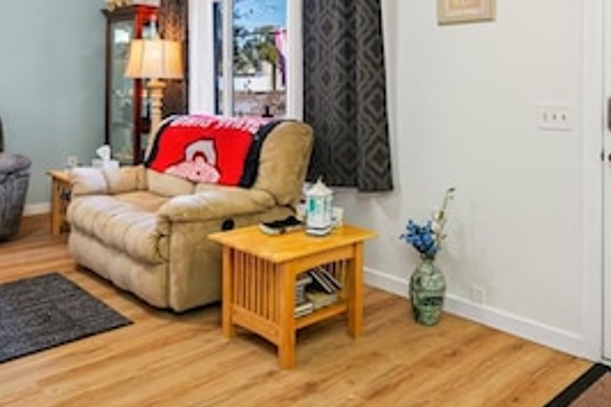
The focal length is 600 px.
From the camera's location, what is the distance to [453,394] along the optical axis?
2.37 meters

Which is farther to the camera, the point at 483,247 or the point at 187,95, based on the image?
the point at 187,95

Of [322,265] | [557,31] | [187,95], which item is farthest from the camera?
[187,95]

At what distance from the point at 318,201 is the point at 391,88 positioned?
2.82 feet

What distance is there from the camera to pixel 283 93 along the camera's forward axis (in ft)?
13.5

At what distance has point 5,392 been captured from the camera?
251 centimetres

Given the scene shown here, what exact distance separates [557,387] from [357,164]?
148 cm

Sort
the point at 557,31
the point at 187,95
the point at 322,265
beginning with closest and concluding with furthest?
the point at 557,31 → the point at 322,265 → the point at 187,95

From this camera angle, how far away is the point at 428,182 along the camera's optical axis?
310cm

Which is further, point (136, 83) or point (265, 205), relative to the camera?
point (136, 83)

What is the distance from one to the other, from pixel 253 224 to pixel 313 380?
107 cm

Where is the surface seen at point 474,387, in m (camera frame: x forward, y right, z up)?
(2.42, 0.66, -0.68)

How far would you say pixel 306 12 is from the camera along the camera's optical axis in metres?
3.53

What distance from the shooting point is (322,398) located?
93.6 inches

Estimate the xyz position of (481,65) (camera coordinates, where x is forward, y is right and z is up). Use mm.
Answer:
(2739, 851, 671)

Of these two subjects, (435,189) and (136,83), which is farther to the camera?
(136,83)

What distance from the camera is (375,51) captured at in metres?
3.13

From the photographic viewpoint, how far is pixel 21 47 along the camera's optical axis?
17.1 feet

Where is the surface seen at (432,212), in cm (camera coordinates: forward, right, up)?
(310, 67, -3)

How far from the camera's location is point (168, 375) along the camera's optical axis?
2593 millimetres

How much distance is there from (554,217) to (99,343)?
210 cm

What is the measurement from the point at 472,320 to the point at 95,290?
6.84 feet

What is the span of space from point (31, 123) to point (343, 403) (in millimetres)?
4217
